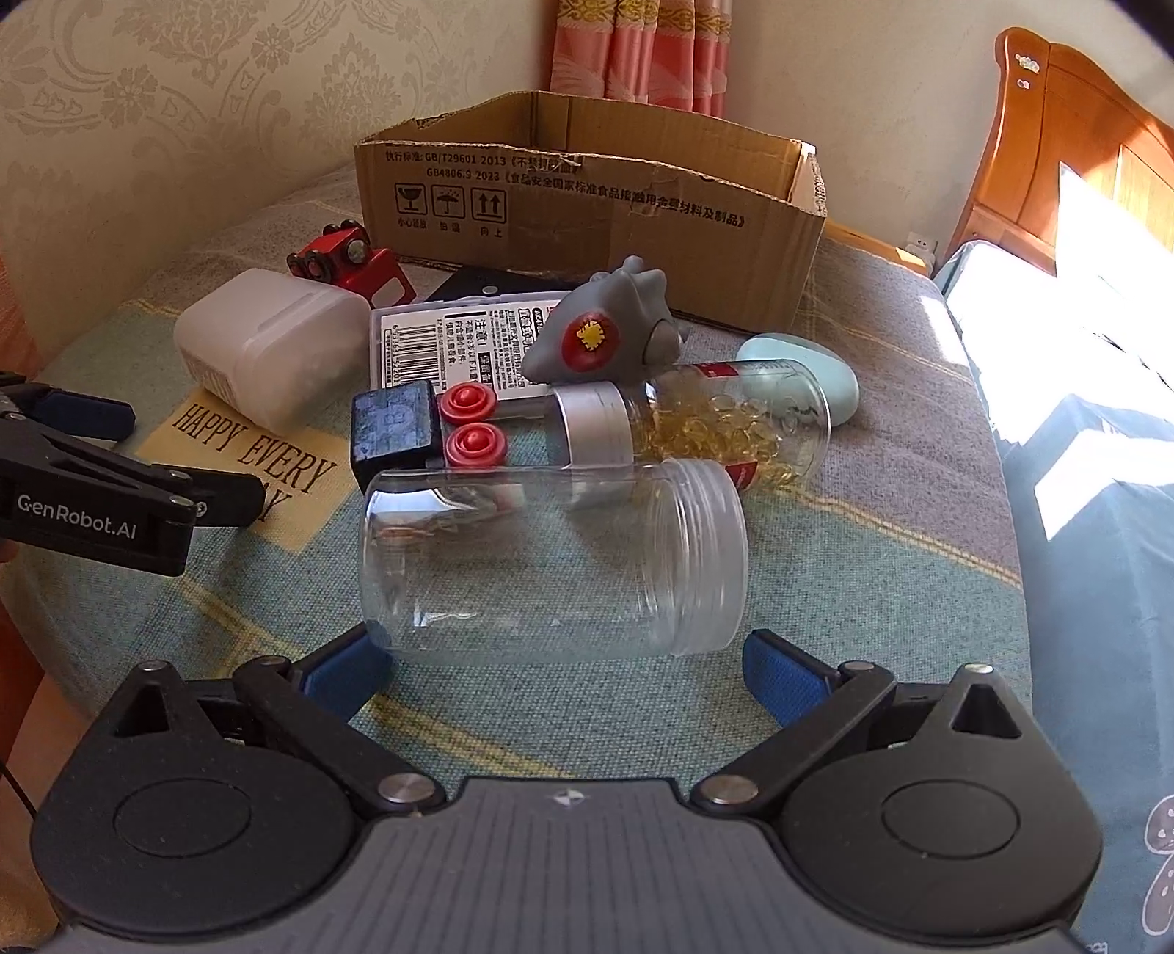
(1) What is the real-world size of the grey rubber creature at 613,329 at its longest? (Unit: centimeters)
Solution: 5.4
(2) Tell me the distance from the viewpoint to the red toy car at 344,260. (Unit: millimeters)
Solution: 207
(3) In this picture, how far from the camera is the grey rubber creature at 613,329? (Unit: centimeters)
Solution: 16.7
